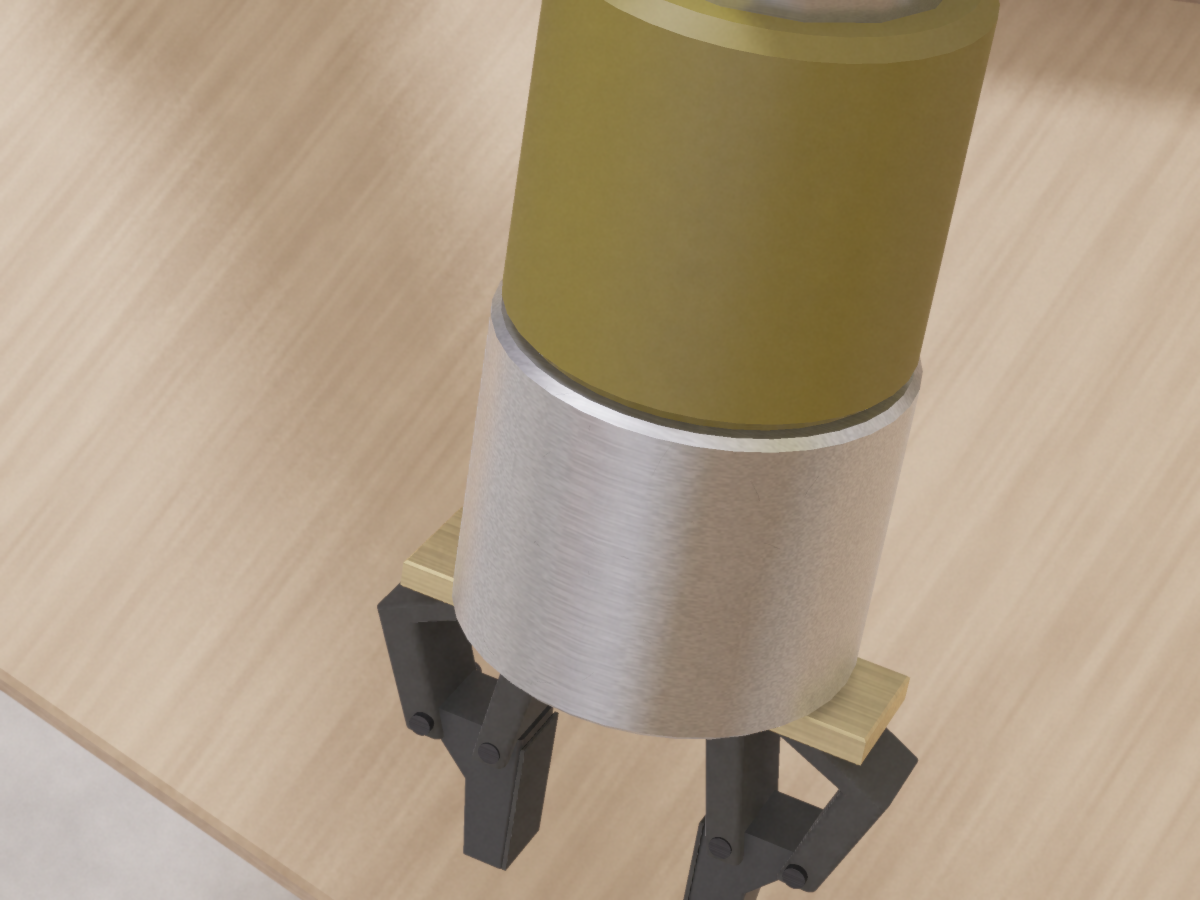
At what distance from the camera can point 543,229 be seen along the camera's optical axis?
0.466m

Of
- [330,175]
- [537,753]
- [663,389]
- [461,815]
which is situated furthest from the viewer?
[330,175]

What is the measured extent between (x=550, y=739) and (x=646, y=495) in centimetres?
10.2

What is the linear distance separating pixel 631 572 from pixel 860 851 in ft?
0.757

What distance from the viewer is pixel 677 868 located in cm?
68.7

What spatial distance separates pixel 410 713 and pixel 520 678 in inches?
2.24

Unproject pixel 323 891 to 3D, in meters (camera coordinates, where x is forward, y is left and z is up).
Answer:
(0.685, 0.066, -0.106)

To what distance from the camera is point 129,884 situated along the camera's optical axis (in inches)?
61.56

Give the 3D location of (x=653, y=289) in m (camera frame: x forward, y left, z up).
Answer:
(0.454, -0.009, 0.026)

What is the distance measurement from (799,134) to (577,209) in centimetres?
4.1

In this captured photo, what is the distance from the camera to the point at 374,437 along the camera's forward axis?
28.45 inches

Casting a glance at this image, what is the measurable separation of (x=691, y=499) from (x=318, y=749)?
0.821ft

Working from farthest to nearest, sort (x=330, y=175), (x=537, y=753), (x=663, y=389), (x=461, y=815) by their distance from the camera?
(x=330, y=175) > (x=461, y=815) > (x=537, y=753) > (x=663, y=389)

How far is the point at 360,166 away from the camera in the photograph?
29.42 inches

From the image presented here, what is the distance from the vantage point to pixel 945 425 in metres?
0.724

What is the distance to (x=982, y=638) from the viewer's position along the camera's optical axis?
706mm

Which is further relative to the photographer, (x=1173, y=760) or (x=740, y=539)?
(x=1173, y=760)

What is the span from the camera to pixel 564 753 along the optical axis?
2.284ft

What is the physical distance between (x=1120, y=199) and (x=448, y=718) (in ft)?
0.920

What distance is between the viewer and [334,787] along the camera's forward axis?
69.3 cm

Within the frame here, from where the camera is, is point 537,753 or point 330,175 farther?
point 330,175

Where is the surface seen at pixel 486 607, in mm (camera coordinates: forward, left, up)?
(503, 20, -28)
